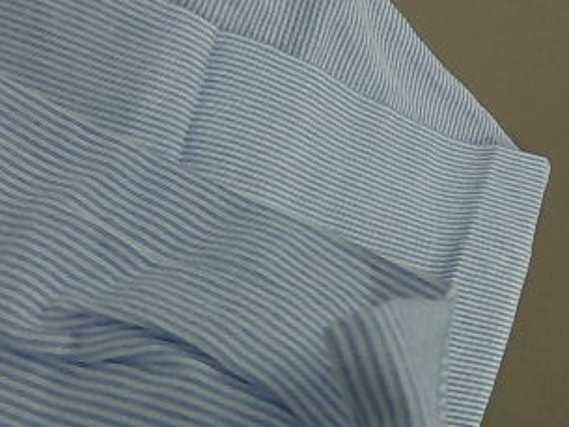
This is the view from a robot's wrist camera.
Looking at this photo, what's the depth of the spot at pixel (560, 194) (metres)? 0.427 m
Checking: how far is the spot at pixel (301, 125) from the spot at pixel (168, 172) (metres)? 0.059 m
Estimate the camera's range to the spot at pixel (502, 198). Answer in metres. 0.389 m
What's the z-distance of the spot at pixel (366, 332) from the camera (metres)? 0.183 m
